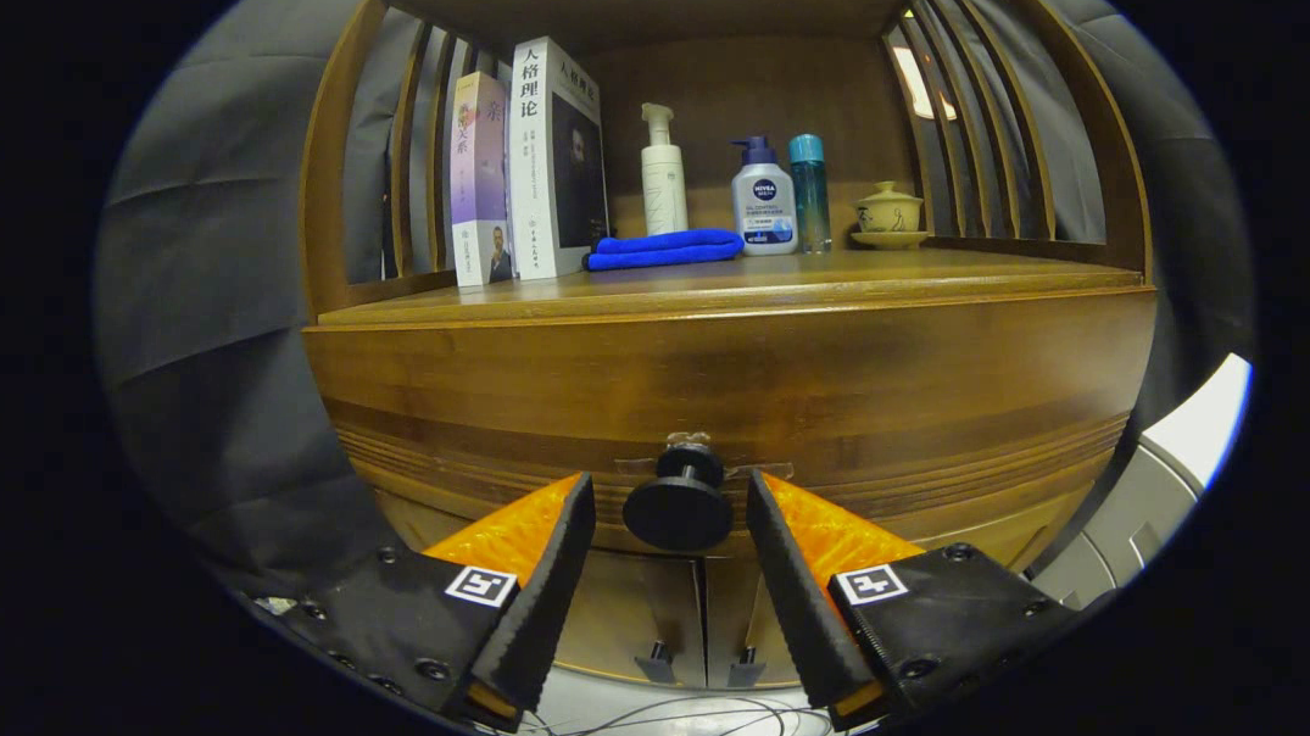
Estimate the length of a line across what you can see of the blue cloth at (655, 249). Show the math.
True span ≈ 13.6 cm
Endpoints: (589, 255), (742, 242)
Span in the image = √((742 - 589)² + (255 - 242)²) = 154 px
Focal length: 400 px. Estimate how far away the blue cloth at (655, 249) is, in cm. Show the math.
Distance from the camera = focal length × true span / span in the image = 400 × 13.6 / 154 = 35.3 cm
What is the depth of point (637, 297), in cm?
16.7
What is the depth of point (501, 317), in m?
0.175
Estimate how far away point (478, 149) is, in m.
0.300
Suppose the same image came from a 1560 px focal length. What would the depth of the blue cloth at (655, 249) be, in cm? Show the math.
Distance from the camera = focal length × true span / span in the image = 1560 × 13.6 / 154 = 137.8 cm
